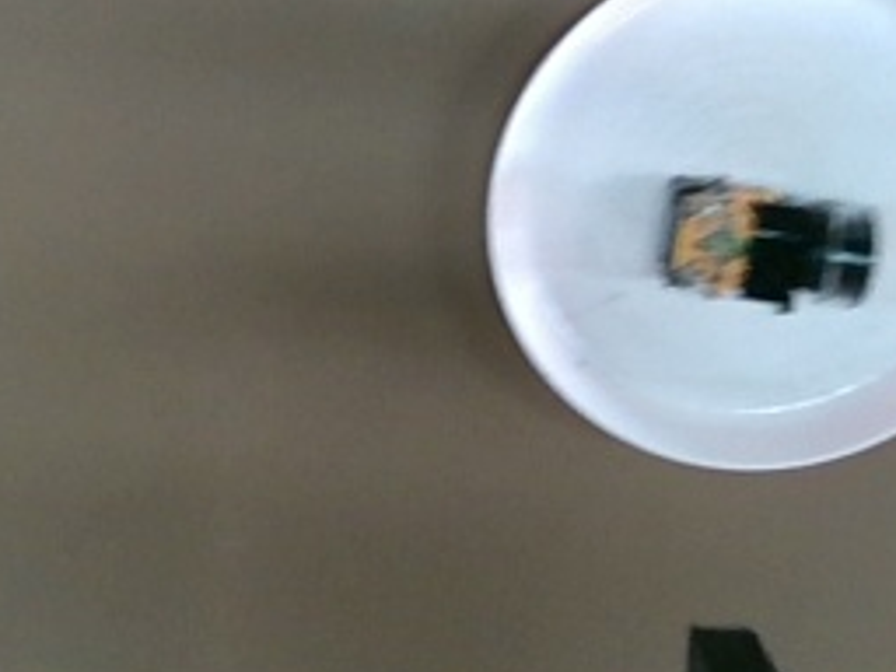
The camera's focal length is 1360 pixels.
how wide is the orange switch, more than 70 mm? True or false?
=> False.
how long is the orange switch
Answer in millimeters.
=> 66 mm.
depth of the orange switch
Answer in millimeters.
=> 441 mm.
